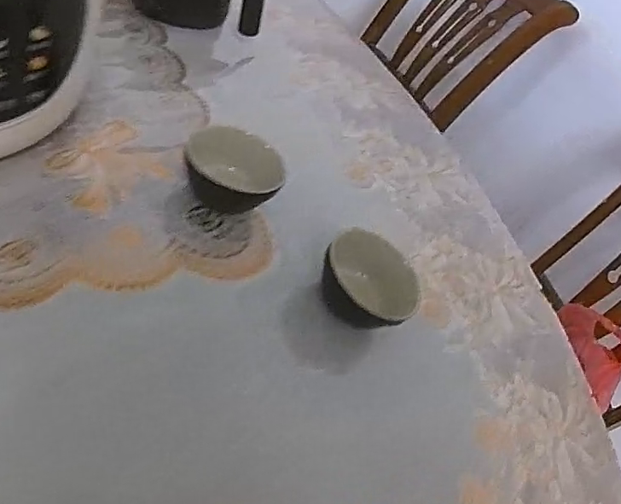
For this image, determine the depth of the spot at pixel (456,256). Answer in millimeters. 394 mm.
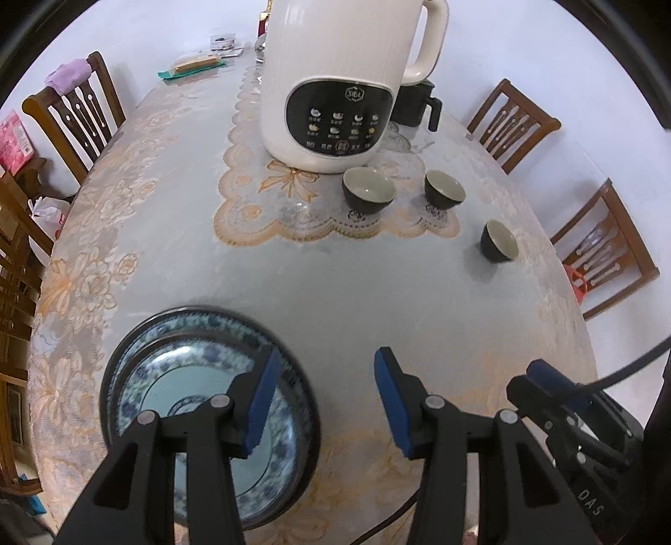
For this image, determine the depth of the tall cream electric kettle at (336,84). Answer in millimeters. 179 mm.
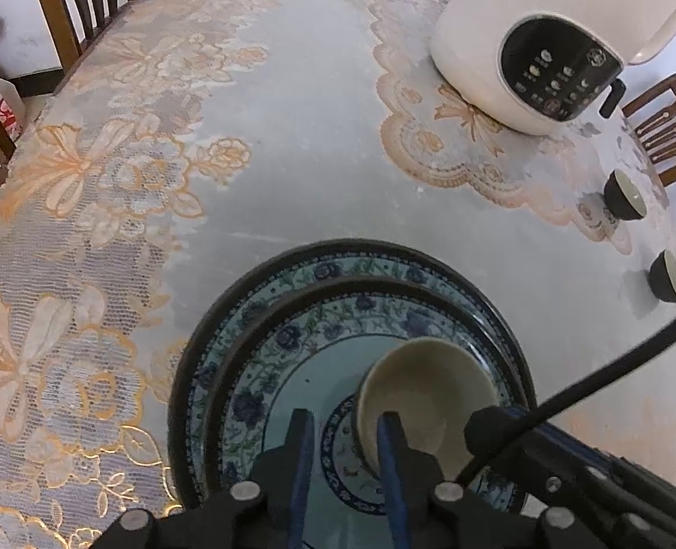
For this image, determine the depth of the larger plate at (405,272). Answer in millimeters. 176 mm.
